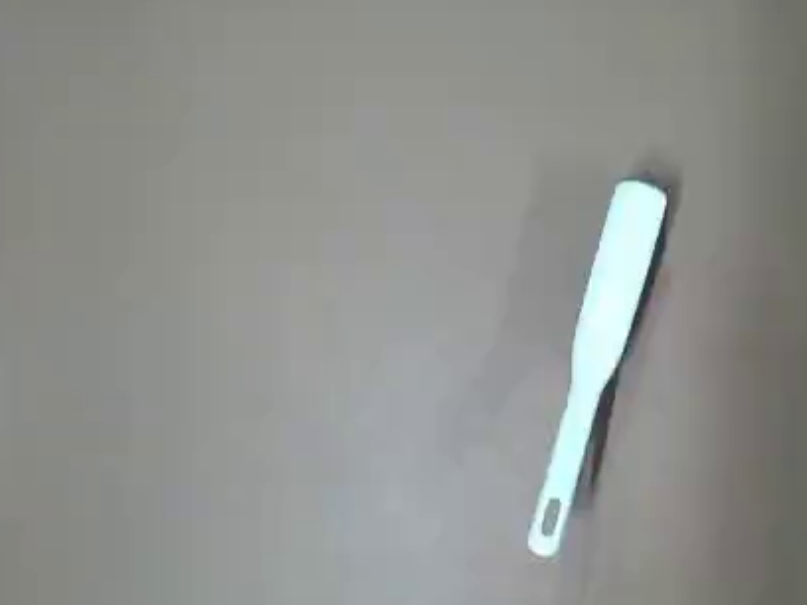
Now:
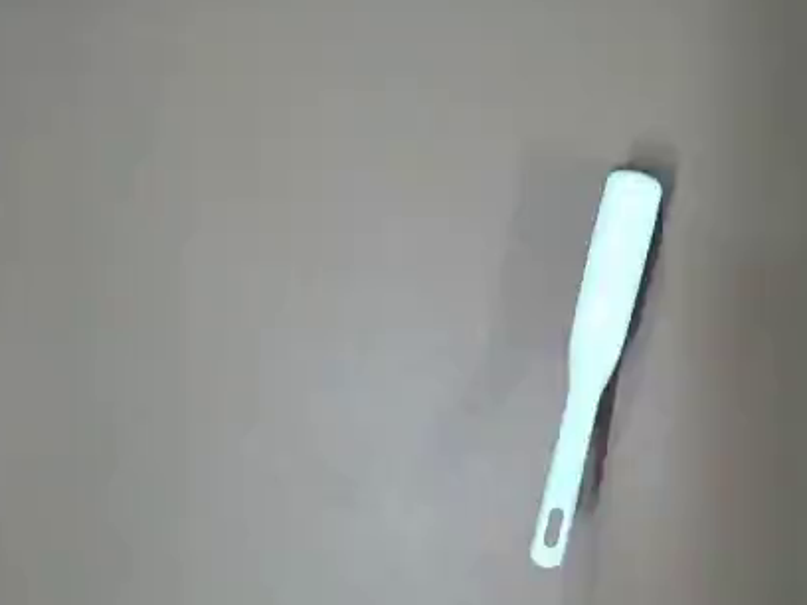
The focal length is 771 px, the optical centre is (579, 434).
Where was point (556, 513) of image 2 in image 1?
[554, 502]
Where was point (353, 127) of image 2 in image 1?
[373, 133]
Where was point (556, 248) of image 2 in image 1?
[563, 253]
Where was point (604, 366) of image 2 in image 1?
[605, 367]
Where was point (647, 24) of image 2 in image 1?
[656, 45]
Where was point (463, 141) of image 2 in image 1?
[478, 149]
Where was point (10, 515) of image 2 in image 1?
[23, 496]
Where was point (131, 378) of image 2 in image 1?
[148, 366]
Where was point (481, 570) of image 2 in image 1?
[480, 564]
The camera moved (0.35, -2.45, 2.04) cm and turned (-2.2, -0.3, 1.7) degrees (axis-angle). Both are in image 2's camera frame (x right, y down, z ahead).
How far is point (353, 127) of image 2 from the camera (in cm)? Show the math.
In image 1: (373, 133)
Lens distortion: small
Corrected for the turn = (373, 133) rotated by (2.2, 0.3, -1.7) degrees = (365, 105)
Parallax in y = 105 - 127 = -22 px
Pixels from centre = 105 - 434 = -329 px
Depth = (focal length × move down - pixels from centre × move ahead) / parallax = (771 × (-2.45) - (-329) × 2.04) / (-22) = (-1888.95 - (-671.16)) / (-22) = -1217.79 / (-22) = 55.4 cm
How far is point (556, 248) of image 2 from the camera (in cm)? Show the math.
In image 1: (563, 253)
Lens distortion: small
Corrected for the turn = (563, 253) rotated by (2.2, 0.3, -1.7) degrees = (561, 222)
Parallax in y = 222 - 248 = -26 px
Pixels from centre = 222 - 434 = -212 px
Depth = (focal length × move down - pixels from centre × move ahead) / parallax = (771 × (-2.45) - (-212) × 2.04) / (-26) = (-1888.95 - (-432.48)) / (-26) = -1456.47 / (-26) = 56.0 cm
